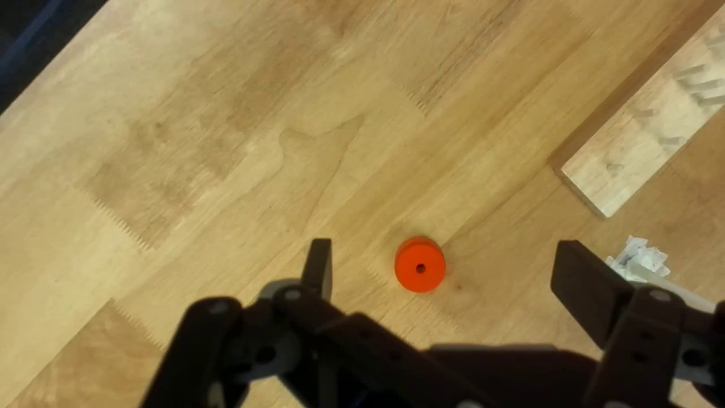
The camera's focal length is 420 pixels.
The point at [533, 301] sits 0.325 m from the camera.
The point at [271, 136] sits 0.308 m from the camera.
The point at [261, 194] sits 0.311 m from the camera.
The point at [564, 321] sits 0.327 m from the camera.
The point at [99, 184] sits 0.306 m from the camera.
The point at [421, 251] sits 0.298 m from the camera.
